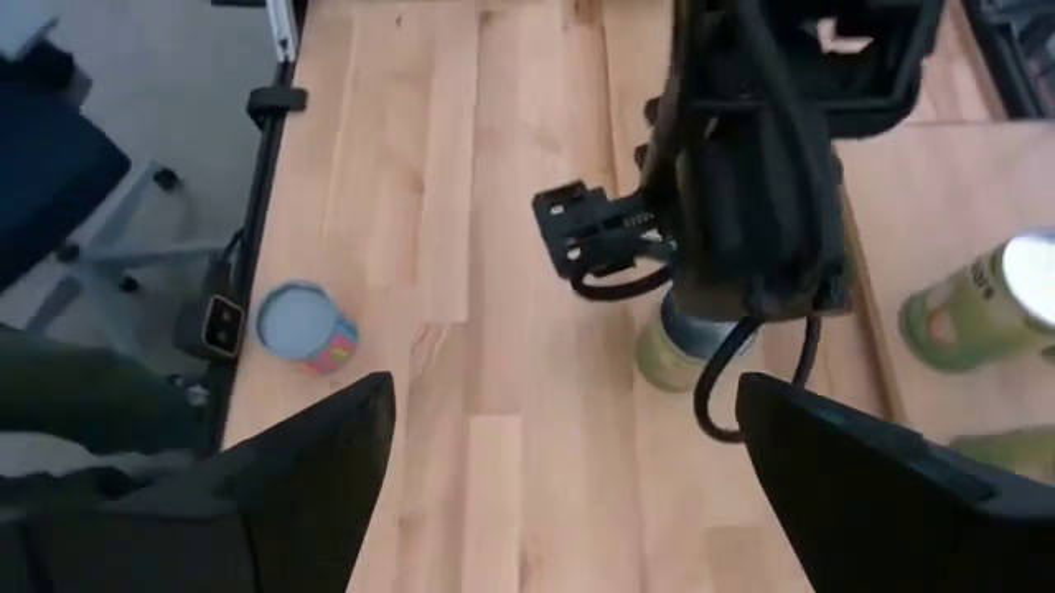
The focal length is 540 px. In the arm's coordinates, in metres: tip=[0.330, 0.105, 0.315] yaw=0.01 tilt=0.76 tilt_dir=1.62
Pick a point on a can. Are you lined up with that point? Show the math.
Can: at (976, 320)
Where the gripper would land if lowered vertically: (557, 492)
Error right in the image ≈ 0.267 m
Error up in the image ≈ 0.095 m
Image right, in the arm's axes = (cos(yaw), sin(yaw)) = (cos(0.01), sin(0.01)) = (1.000, 0.010)
Image up, in the arm's axes = (-sin(yaw), cos(yaw)) = (-0.010, 1.000)
Move = error right × image right + error up × image up = 0.267 × (1.000, 0.010) + 0.095 × (-0.010, 1.000) = (0.266, 0.098) m
Goal = tip + move = (0.330, 0.105) + (0.266, 0.098) = (0.596, 0.203) m
Distance to move = √(0.266² + 0.098²) = 0.283 m
Lined up (within 0.02 m)? 0.283 ≥ 0.02, so no
